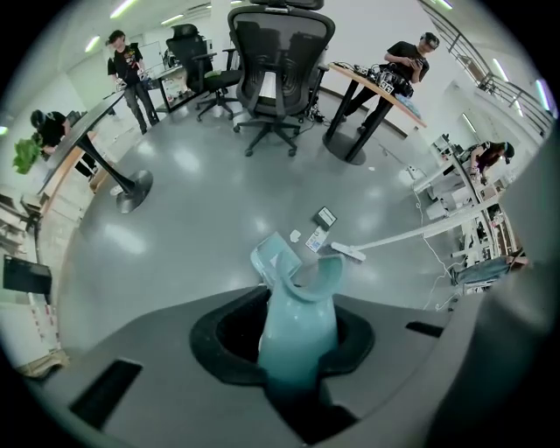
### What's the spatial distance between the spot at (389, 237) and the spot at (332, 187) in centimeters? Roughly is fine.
Roughly 74cm in a straight line.

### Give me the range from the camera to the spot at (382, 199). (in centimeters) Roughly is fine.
I'd say 121cm.

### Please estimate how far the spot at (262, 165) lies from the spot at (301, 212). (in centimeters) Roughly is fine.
approx 54cm

